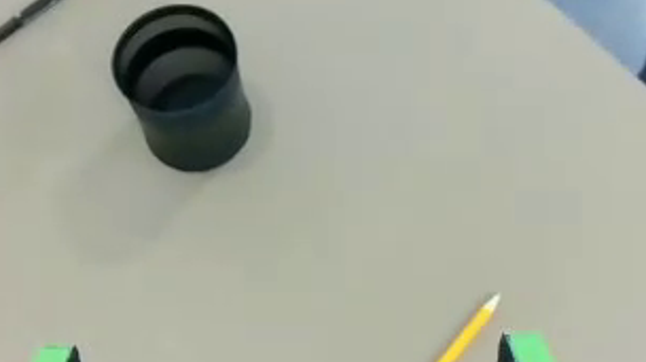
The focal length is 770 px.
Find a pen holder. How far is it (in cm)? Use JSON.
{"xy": [176, 60], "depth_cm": 54.5}
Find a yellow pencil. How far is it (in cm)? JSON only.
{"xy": [473, 329], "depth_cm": 50.0}
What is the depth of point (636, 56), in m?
1.663
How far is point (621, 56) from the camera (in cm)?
166.5
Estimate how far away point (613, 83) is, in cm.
57.2
